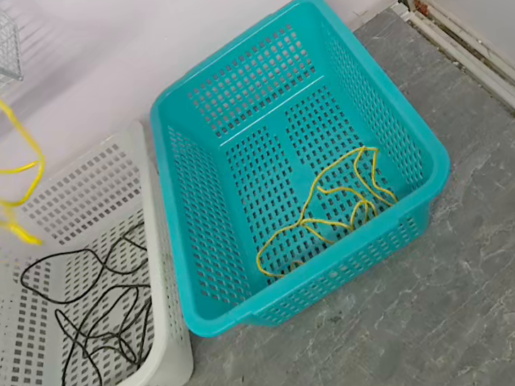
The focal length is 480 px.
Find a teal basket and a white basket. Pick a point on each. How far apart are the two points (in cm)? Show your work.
Teal basket: at (289, 96), depth ≈ 66.7 cm
White basket: at (90, 202), depth ≈ 67.8 cm
Gap in the image plane ≈ 31.5 cm
Depth gap = 67.8 − 66.7 = 1.1 cm
Total distance = √(gap in the image plane² + depth gap²) = √(31.5² + 1.1²) = 31.5 cm
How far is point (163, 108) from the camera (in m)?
0.625
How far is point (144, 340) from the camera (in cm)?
53.1
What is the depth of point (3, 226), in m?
0.666
